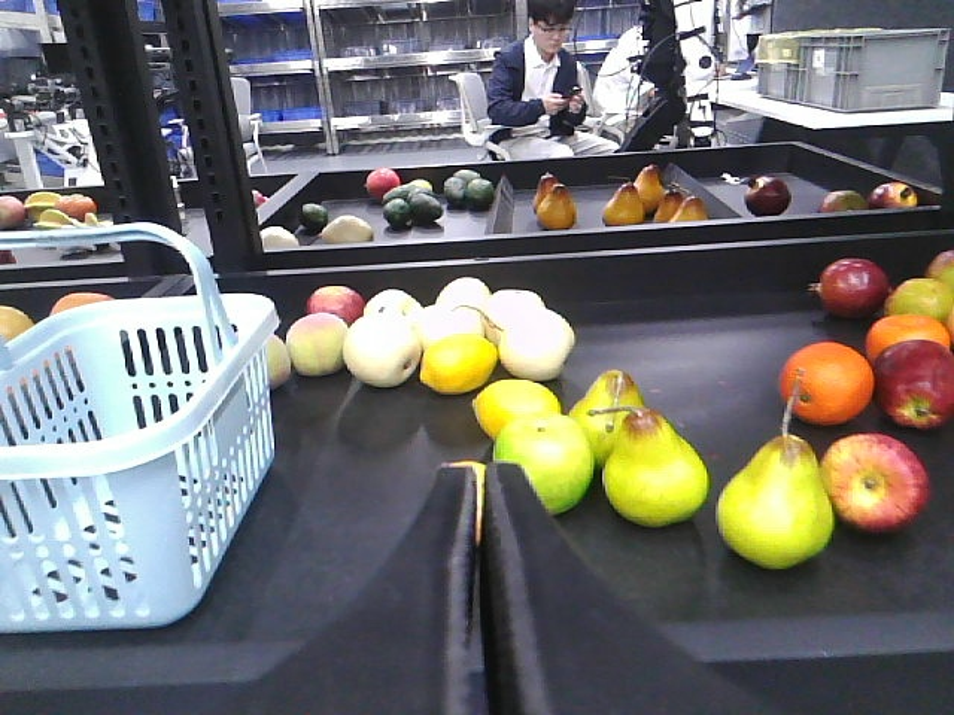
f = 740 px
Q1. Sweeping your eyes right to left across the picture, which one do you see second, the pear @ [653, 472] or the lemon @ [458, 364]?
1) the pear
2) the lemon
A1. 2)

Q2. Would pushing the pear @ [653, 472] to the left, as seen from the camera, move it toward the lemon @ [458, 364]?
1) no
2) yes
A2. 2)

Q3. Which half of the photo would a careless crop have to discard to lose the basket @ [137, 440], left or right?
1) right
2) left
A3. 2)

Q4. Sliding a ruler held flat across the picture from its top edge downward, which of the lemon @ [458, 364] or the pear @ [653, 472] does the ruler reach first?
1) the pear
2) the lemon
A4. 2)

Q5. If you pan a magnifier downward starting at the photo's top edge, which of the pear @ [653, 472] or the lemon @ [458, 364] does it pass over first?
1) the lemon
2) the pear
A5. 1)

